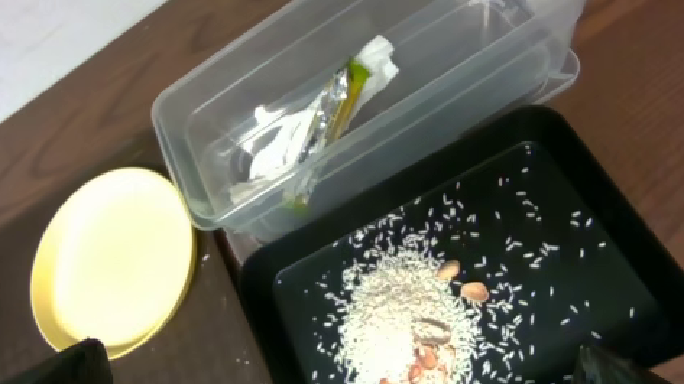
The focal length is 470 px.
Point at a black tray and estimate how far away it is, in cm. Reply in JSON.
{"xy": [626, 277], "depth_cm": 31.3}
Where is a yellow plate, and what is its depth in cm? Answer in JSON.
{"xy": [116, 249], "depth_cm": 45.8}
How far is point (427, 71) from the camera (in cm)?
41.5
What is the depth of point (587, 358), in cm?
9.1
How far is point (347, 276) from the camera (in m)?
0.38
